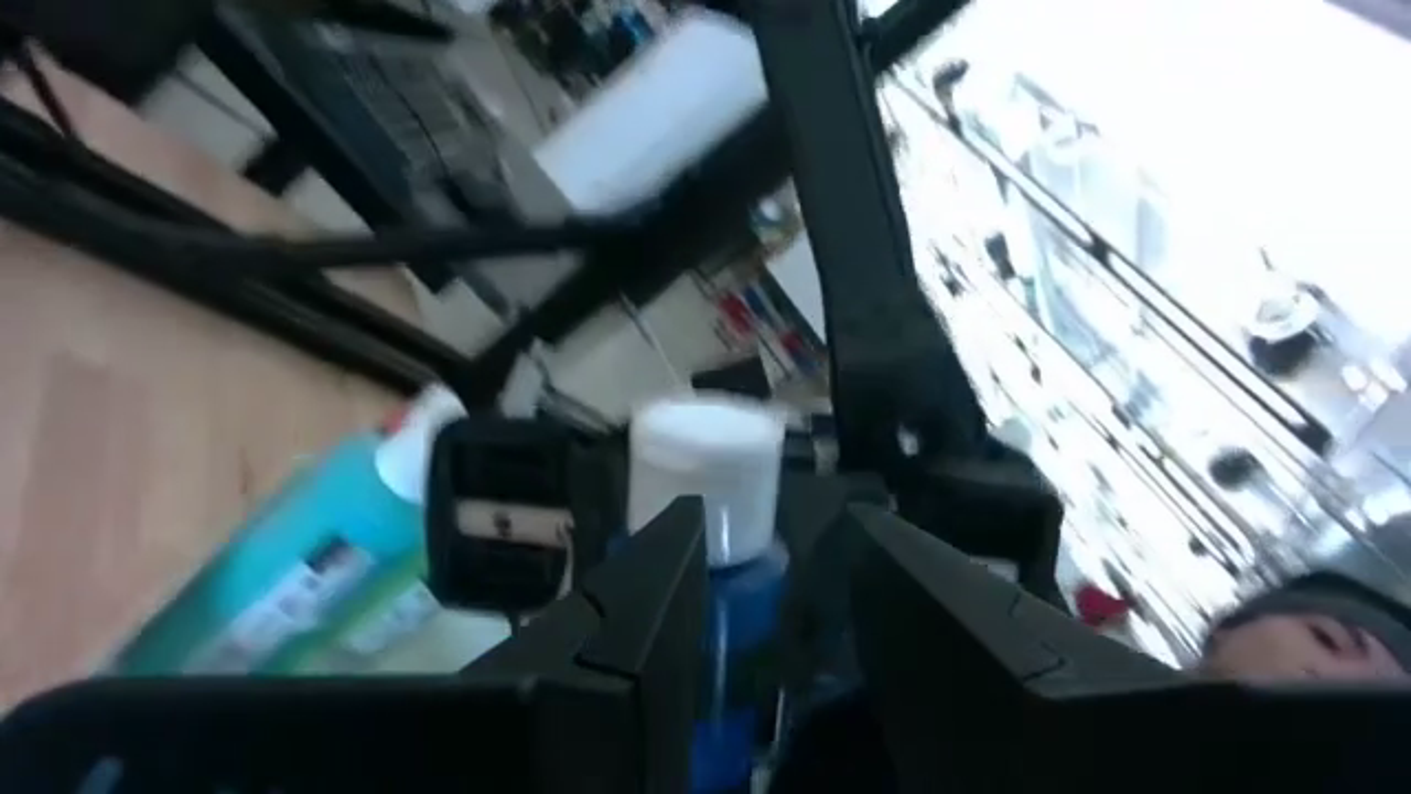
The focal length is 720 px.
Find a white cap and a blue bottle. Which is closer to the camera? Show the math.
White cap: pixel (708, 440), depth ≈ 15.9 cm
Blue bottle: pixel (331, 537), depth ≈ 26.6 cm
Comparison: 15.9 < 26.6
Answer: white cap
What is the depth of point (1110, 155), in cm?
386.0
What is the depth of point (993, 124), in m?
4.263
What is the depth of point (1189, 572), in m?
3.979
